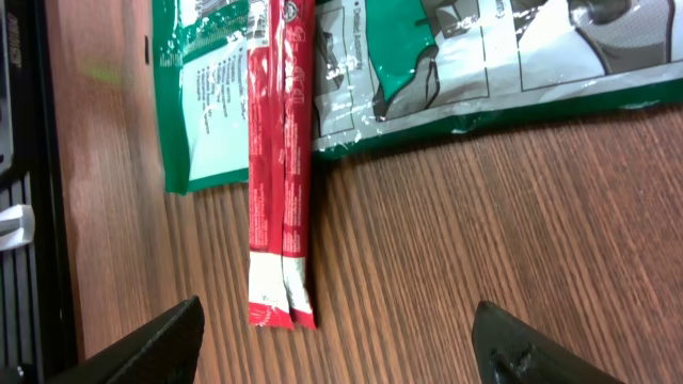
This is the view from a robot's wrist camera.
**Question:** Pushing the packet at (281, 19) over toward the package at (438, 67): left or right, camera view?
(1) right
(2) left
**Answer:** (1)

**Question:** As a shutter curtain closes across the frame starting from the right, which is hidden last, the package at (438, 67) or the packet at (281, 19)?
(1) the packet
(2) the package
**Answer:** (1)

